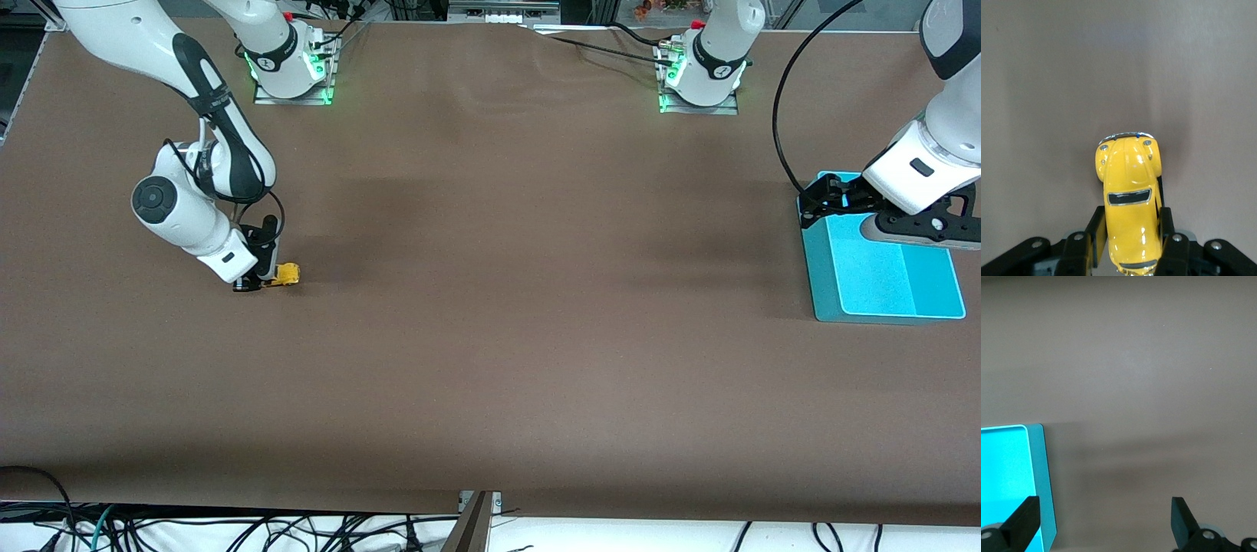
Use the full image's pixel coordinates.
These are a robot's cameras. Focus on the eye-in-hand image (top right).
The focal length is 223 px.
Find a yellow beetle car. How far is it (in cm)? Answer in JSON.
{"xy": [1130, 201], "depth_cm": 14.2}
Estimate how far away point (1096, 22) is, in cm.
16.3
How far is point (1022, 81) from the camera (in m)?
0.168
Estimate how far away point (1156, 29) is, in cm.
16.2
